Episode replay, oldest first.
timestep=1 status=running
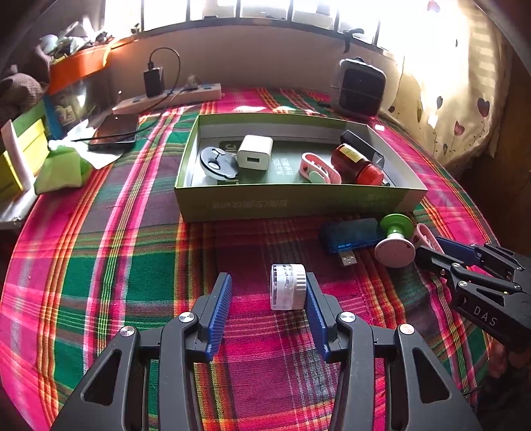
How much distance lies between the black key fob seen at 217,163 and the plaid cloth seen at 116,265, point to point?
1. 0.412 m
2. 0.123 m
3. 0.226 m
2.
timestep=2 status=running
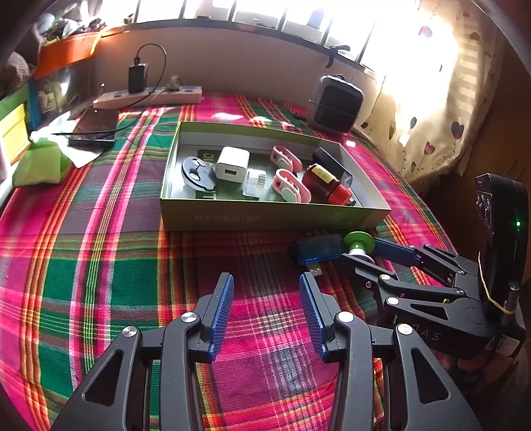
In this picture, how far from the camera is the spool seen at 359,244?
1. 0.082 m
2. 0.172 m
2.
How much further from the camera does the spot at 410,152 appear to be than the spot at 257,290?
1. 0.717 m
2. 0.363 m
2.
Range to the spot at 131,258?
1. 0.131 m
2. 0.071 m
1.
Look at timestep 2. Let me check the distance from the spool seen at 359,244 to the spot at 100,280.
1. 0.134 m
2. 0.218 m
2.
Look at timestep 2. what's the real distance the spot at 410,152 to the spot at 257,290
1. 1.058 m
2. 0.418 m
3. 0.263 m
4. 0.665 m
4.
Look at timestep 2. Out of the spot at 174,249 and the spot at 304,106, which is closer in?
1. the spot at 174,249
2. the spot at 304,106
1.
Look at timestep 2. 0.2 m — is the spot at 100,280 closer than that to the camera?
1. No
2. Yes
2.
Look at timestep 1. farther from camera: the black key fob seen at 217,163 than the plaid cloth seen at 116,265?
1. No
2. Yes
2.
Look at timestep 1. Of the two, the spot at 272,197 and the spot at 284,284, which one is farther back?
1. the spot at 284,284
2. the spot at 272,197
2.
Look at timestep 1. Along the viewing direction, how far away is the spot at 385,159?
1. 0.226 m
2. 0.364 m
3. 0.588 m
1.
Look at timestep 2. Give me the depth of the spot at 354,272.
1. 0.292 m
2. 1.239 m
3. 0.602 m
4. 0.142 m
4.
